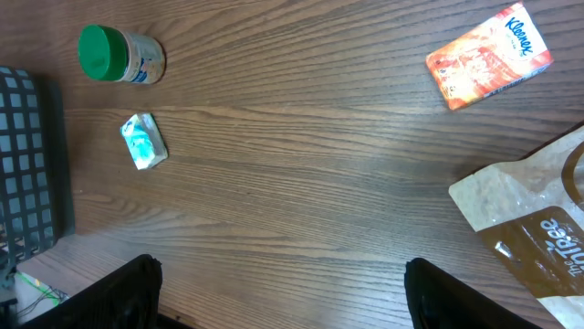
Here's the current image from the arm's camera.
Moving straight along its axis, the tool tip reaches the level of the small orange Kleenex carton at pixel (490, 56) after 18 cm.
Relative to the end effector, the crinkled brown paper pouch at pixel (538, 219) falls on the right.
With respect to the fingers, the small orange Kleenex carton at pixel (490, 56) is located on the right.
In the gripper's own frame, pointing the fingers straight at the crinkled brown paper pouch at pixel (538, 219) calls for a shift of 19 cm right and 6 cm down.
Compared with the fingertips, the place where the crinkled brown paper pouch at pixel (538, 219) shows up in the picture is higher.
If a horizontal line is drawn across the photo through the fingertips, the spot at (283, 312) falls below it.
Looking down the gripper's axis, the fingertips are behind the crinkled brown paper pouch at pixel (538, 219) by 11 cm.
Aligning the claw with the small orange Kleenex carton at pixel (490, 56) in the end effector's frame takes 16 cm right and 5 cm up.
